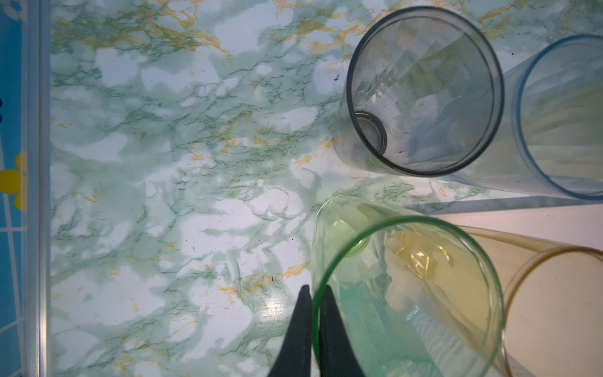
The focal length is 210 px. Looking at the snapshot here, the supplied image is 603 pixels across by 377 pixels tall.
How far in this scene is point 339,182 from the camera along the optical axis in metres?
0.25

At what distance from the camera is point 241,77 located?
0.25 m

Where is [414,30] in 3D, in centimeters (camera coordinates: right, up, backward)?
(5.8, 7.7, -11.9)

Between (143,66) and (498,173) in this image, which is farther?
(143,66)

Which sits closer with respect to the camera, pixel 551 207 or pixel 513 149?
pixel 513 149

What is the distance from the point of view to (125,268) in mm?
241

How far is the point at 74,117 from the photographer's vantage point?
239mm

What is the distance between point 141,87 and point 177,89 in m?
0.04

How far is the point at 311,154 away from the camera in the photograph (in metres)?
0.25

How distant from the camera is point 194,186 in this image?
245 mm

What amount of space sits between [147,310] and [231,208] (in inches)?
5.65

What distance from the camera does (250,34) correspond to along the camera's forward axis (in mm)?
250

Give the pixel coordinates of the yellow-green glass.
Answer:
(407, 304)

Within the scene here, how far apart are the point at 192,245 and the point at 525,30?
18.93 inches

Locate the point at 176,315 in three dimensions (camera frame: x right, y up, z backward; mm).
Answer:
(-154, -148, -241)

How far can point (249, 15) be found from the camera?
0.25 m

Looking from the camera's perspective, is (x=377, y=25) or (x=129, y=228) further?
(x=129, y=228)

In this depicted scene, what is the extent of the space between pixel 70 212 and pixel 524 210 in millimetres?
531
